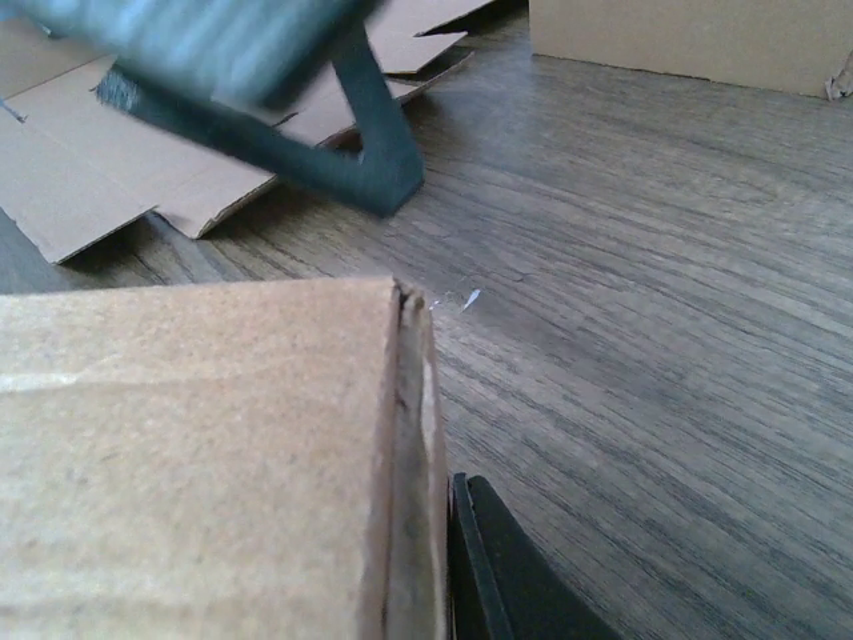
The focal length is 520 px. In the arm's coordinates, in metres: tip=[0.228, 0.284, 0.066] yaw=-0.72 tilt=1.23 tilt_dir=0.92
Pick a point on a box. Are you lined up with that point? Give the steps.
Box: pixel (756, 43)
Where the gripper would land, going straight down: (432, 507)
Gap right in the picture ≈ 0.160 m
Gap up in the picture ≈ 0.240 m
Picture right, in the arm's axes = (cos(yaw), sin(yaw)) = (cos(-0.72), sin(-0.72)) = (0.752, -0.659)
Picture up, in the arm's axes = (-sin(yaw), cos(yaw)) = (0.659, 0.752)
Move = gap right × picture right + gap up × picture up = 0.160 × (0.752, -0.659) + 0.240 × (0.659, 0.752) = (0.278, 0.075) m
Goal = tip + move = (0.228, 0.284) + (0.278, 0.075) = (0.506, 0.359) m
Length of the move = √(0.278² + 0.075²) = 0.288 m
Lined up (within 0.02 m)? 0.288 ≥ 0.02, so no
